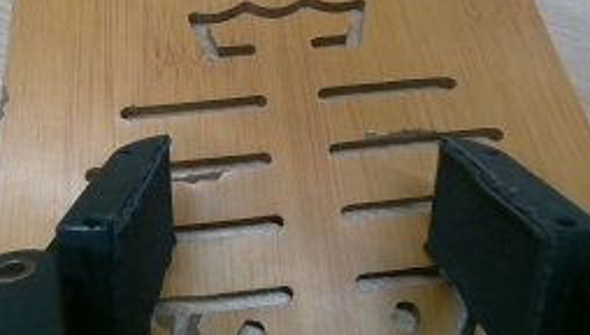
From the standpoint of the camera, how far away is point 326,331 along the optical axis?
0.345ft

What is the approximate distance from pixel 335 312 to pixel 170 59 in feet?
0.236

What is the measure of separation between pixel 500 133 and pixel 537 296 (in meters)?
0.065

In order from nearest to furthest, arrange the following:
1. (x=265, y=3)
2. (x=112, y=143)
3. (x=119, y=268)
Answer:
(x=119, y=268) < (x=112, y=143) < (x=265, y=3)

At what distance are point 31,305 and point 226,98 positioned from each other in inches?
2.93

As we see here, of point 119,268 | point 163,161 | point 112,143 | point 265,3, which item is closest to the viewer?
point 119,268

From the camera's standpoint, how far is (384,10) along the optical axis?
13.6 cm

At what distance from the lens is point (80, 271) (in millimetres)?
64

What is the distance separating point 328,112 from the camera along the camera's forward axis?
0.403ft

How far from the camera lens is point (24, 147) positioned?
114mm

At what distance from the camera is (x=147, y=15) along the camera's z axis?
13.0 centimetres

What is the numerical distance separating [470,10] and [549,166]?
0.047m

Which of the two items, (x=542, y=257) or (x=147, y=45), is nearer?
(x=542, y=257)

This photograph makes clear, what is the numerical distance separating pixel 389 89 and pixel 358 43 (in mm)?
15

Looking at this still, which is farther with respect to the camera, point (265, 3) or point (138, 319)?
point (265, 3)

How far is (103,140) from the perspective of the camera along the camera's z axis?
112mm

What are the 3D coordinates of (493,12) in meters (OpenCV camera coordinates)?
(0.054, -0.042, 0.139)

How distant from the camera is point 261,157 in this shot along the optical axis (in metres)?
0.118

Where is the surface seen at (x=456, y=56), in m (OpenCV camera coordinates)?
(0.041, -0.029, 0.132)

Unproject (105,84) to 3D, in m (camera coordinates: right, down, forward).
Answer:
(-0.047, -0.020, 0.121)

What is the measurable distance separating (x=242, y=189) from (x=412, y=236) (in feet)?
0.127

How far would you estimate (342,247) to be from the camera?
11.2 cm

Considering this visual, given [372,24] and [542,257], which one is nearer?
[542,257]
